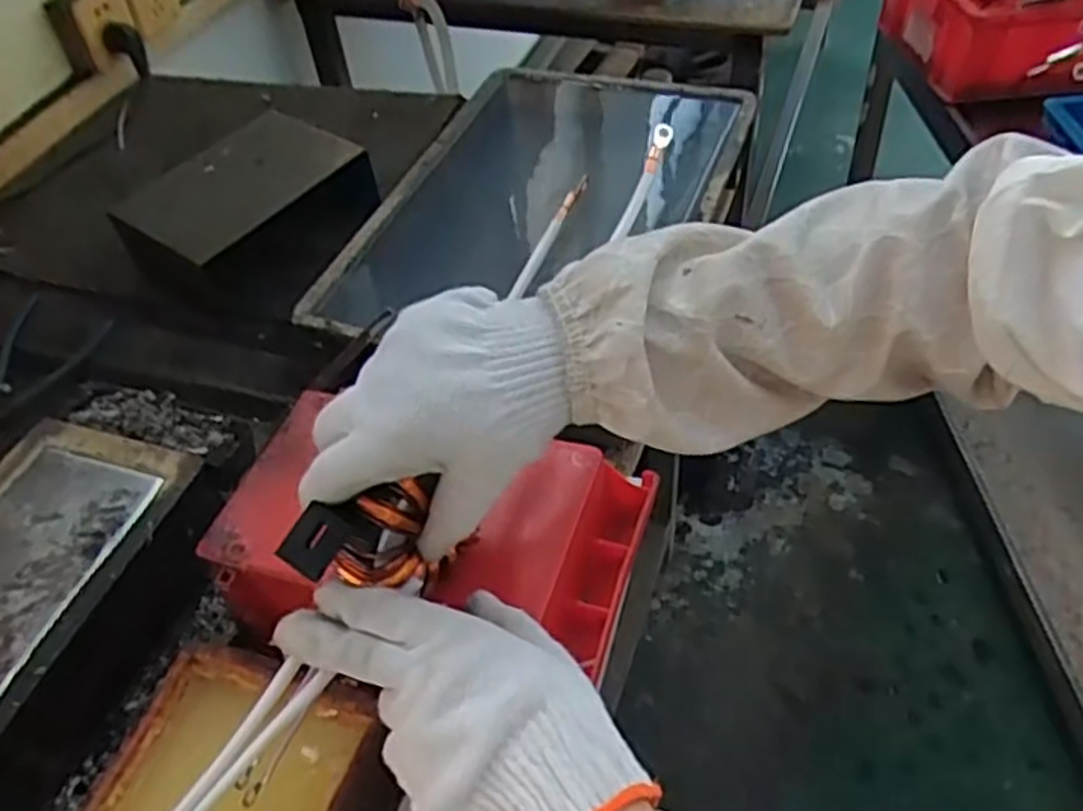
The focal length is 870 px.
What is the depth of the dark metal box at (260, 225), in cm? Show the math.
Edges: (160, 286), (365, 149)
True span ≈ 24.1 cm
Span in the image = √((365 - 160)² + (286 - 149)²) = 247 px
Distance = focal length · true span / span in the image = 870 · 24.1 / 247 = 84.9 cm
